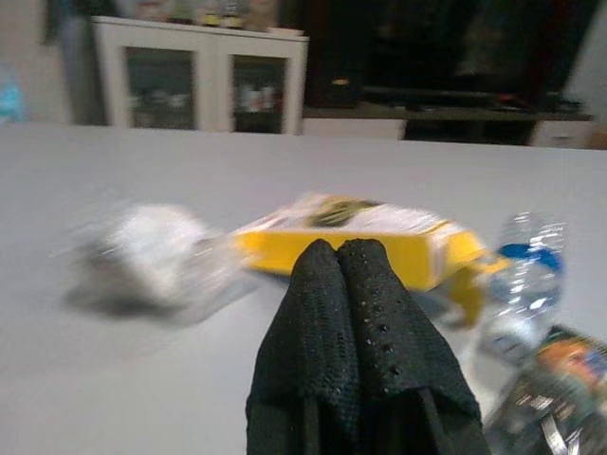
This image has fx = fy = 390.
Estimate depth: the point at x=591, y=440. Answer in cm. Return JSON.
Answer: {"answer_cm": 17.2}
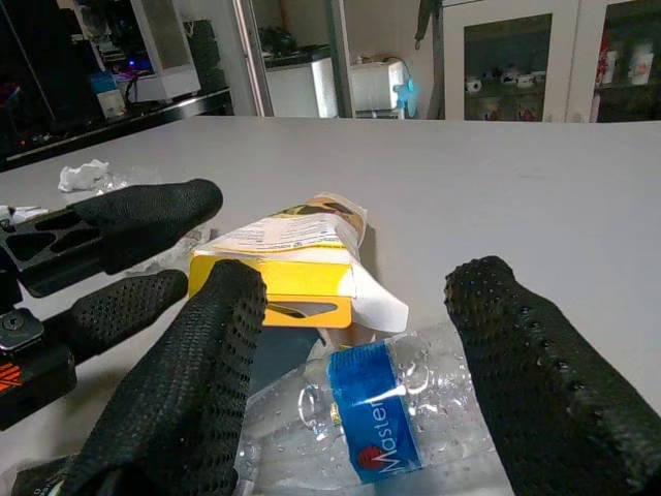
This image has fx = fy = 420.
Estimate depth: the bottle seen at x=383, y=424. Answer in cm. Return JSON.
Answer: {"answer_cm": 14.6}
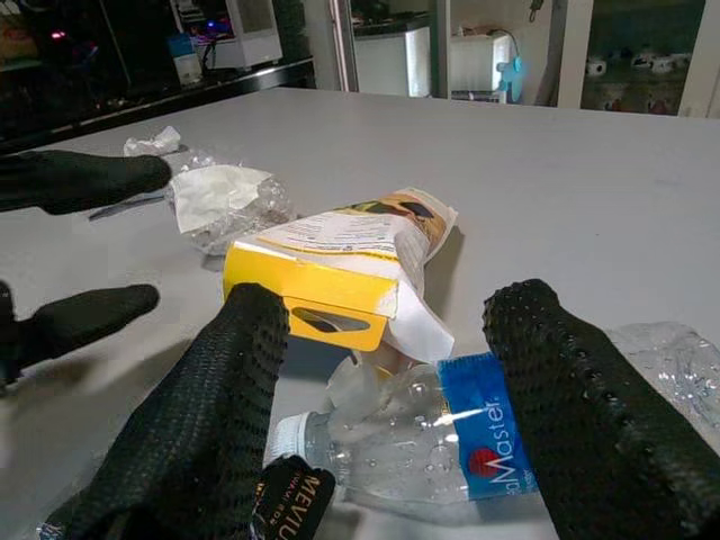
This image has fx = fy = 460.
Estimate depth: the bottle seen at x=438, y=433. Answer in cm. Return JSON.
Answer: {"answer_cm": 16.2}
